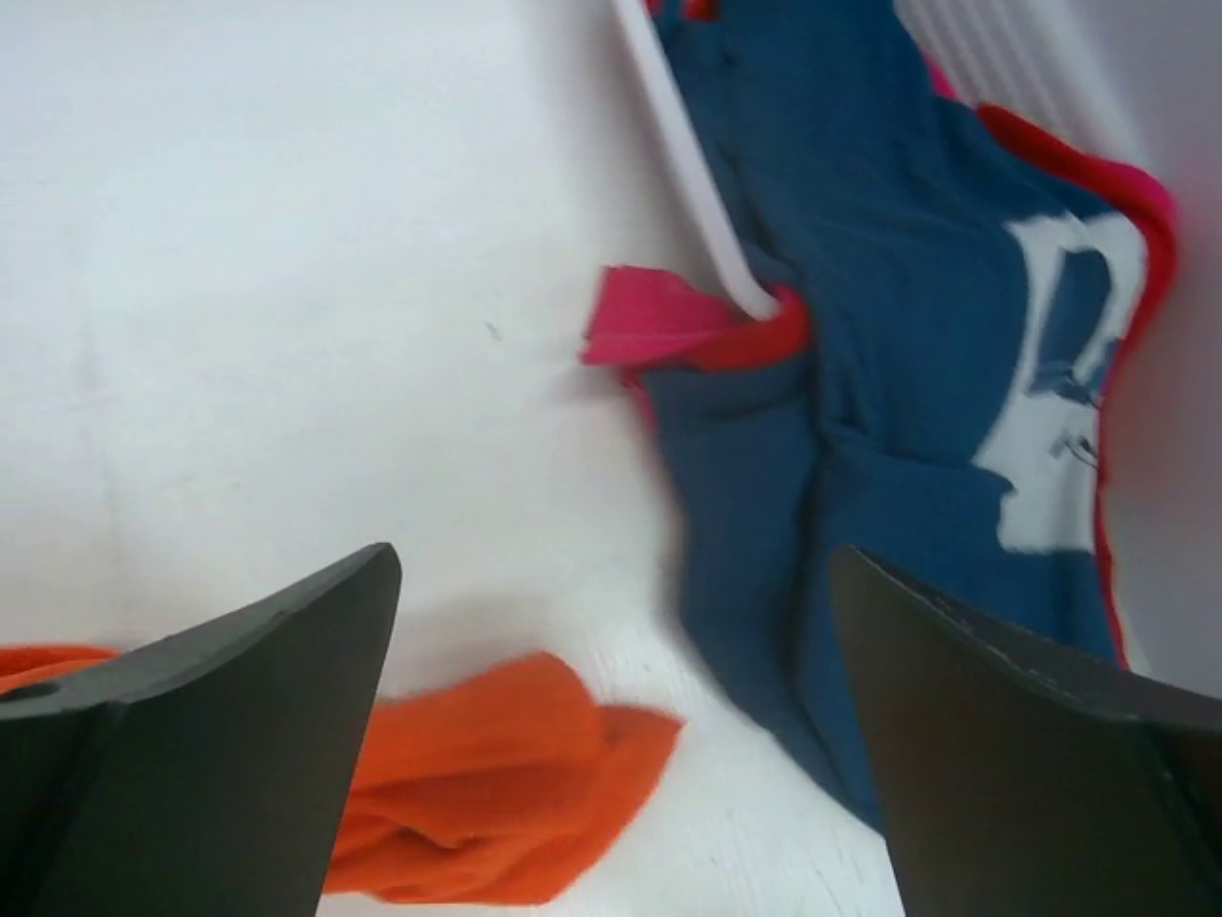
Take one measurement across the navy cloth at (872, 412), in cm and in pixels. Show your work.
True size: about 23.9 cm
Edge pixels: (654, 405), (1097, 421)
Size in the image = sqrt((1097 - 654)^2 + (421 - 405)^2) = 443 px
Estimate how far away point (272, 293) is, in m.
0.42
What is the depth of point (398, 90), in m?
0.47
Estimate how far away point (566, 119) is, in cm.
48.3
